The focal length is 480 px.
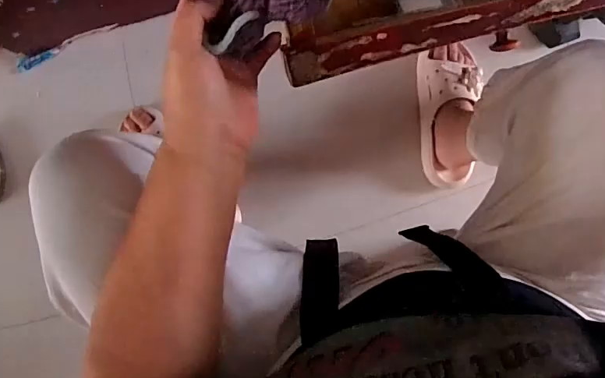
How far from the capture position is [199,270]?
1.009ft

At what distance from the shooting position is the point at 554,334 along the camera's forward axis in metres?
0.23

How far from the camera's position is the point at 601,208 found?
349mm

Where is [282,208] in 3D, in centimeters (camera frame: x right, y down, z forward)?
(-3.2, 3.1, 76.2)

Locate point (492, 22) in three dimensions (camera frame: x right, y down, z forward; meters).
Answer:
(0.140, -0.126, 0.324)

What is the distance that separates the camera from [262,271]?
15.52 inches

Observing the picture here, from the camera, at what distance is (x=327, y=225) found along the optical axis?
763mm

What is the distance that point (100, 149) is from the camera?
0.36 meters

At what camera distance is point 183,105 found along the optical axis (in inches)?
11.53

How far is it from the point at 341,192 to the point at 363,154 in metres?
0.07

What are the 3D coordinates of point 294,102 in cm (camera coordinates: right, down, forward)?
(-1.4, -13.5, 75.5)

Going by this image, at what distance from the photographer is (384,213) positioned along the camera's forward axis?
0.77 m

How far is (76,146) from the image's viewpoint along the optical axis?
14.13 inches
